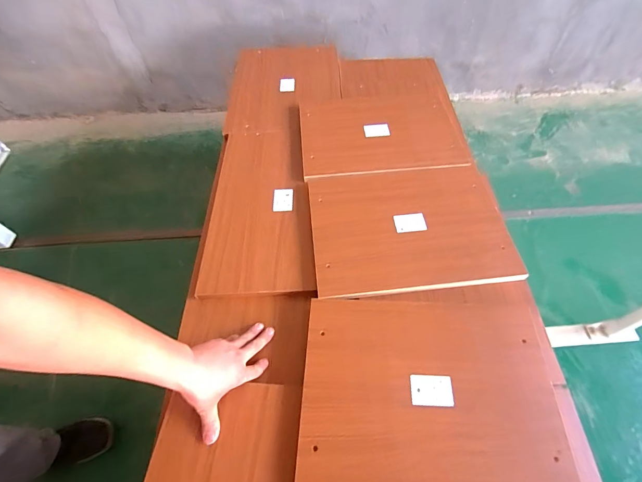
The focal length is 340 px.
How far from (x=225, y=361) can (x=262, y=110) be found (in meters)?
0.695

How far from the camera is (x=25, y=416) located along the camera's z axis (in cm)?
98.4

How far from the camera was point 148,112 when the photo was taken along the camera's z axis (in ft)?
5.915

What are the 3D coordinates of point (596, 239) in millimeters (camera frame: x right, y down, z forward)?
(1140, -4, 1324)

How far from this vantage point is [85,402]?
41.11 inches

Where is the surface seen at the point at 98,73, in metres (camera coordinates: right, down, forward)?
(-1.024, -0.777, 1.599)

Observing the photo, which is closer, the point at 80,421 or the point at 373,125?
the point at 373,125

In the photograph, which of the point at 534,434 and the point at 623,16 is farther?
the point at 623,16

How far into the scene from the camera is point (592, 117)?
1.742 m

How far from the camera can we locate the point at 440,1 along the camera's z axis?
4.650 ft

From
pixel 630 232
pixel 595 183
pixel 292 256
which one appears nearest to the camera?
pixel 292 256

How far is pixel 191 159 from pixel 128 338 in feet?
4.570

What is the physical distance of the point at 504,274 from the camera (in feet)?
2.004

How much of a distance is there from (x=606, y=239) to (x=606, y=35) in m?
1.166

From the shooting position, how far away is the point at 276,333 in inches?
24.04

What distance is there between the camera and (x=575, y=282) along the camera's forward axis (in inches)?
48.03

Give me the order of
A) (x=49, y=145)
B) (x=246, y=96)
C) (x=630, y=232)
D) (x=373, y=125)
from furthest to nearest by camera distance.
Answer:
(x=49, y=145) > (x=630, y=232) > (x=246, y=96) > (x=373, y=125)

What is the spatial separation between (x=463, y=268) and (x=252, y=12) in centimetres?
140.9

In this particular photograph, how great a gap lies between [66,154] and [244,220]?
56.90 inches

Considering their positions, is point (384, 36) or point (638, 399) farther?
point (384, 36)

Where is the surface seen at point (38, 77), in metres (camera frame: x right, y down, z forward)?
(-1.312, -0.763, 1.626)

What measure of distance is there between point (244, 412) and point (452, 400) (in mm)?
312

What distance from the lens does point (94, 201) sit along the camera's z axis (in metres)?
1.572
